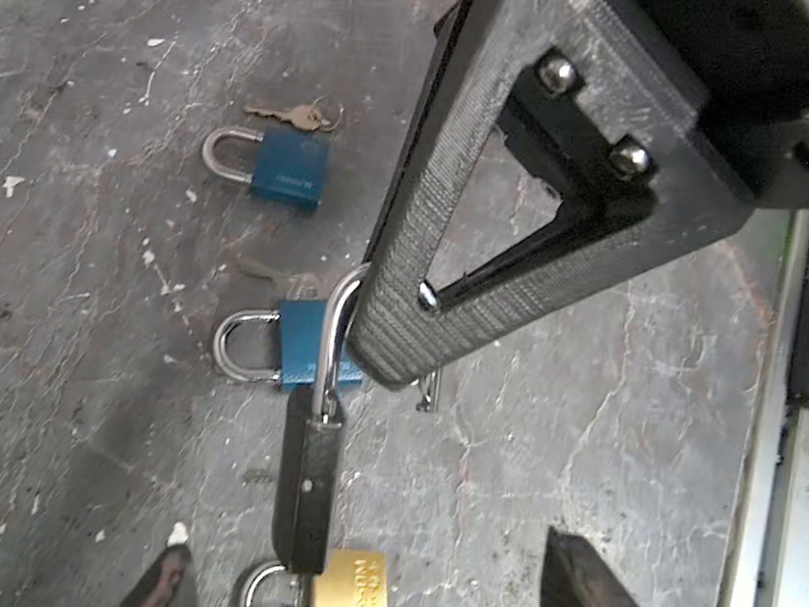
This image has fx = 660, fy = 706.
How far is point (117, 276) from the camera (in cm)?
29.3
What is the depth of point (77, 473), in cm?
24.7
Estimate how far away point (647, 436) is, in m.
0.30
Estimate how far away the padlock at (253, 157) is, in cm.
34.0
